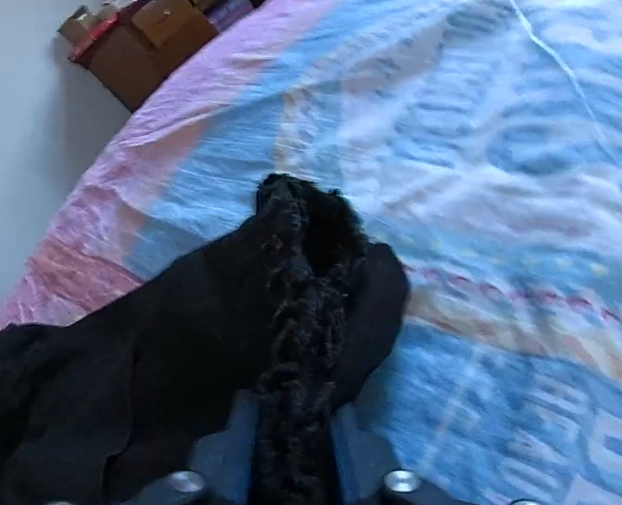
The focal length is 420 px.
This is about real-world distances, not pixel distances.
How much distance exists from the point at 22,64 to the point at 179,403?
212.2 centimetres

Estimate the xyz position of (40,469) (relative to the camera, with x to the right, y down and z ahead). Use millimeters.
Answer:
(-128, 100, 147)

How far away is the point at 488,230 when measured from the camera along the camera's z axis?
0.492ft

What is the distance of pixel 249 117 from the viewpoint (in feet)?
0.974

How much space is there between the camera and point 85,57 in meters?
1.631

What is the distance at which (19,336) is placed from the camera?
0.720 ft

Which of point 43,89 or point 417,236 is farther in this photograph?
point 43,89

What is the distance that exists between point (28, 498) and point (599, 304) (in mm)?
253

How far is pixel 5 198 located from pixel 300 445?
2.049 m

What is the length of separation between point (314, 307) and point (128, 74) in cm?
192.7

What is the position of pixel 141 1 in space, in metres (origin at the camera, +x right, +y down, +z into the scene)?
(-0.663, -1.051, 1.381)

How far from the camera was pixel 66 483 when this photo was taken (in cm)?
13.8

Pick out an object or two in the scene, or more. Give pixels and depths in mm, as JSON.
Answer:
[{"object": "pants", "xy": [162, 340], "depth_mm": 141}]

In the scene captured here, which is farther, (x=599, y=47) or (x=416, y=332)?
(x=599, y=47)

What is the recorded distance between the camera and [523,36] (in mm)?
209

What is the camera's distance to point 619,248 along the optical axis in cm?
11.5

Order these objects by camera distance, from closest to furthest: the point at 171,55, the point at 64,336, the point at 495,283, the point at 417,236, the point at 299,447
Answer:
the point at 299,447, the point at 495,283, the point at 417,236, the point at 64,336, the point at 171,55

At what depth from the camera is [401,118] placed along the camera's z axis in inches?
8.59
